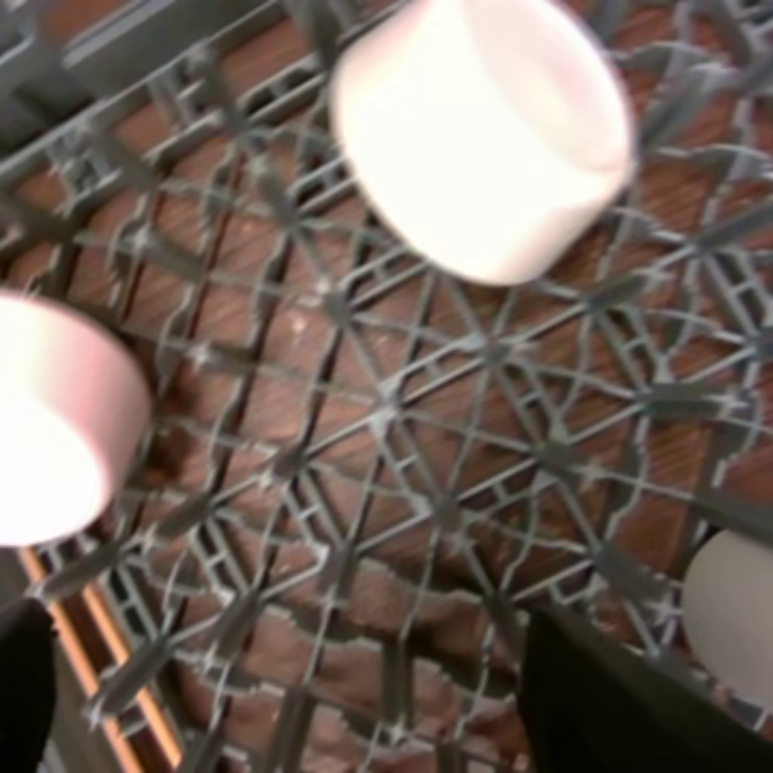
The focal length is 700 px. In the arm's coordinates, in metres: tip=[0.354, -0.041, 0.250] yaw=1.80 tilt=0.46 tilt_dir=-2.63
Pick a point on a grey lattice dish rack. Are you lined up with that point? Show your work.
Grey lattice dish rack: pixel (417, 471)
Where the gripper would land: (357, 459)
Gap right in the image ≈ 0.029 m
Gap up in the image ≈ -0.005 m
Image right, in the arm's axes = (cos(yaw), sin(yaw)) = (cos(1.80), sin(1.80)) = (-0.227, 0.974)
Image up, in the arm's axes = (-sin(yaw), cos(yaw)) = (-0.974, -0.227)
Move = gap right · image right + gap up · image up = 0.029 · (-0.227, 0.974) + (-0.005) · (-0.974, -0.227) = (-0.002, 0.029) m
Target = tip + move = (0.354, -0.041) + (-0.002, 0.029) = (0.352, -0.012) m
Length of the move = √((-0.002)² + 0.029²) = 0.029 m
Lined up (within 0.02 m)? 0.029 ≥ 0.02, so no
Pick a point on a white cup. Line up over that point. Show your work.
White cup: pixel (479, 110)
Where the gripper would land: (357, 459)
Gap right in the image ≈ 0.044 m
Gap up in the image ≈ 0.123 m
Image right, in the arm's axes = (cos(yaw), sin(yaw)) = (cos(1.80), sin(1.80)) = (-0.227, 0.974)
Image up, in the arm's axes = (-sin(yaw), cos(yaw)) = (-0.974, -0.227)
Move = gap right · image right + gap up · image up = 0.044 · (-0.227, 0.974) + 0.123 · (-0.974, -0.227) = (-0.130, 0.015) m
Target = tip + move = (0.354, -0.041) + (-0.130, 0.015) = (0.224, -0.026) m
Length of the move = √((-0.130)² + 0.015²) = 0.131 m
Lined up before moving (within 0.02 m)? 0.131 ≥ 0.02, so no
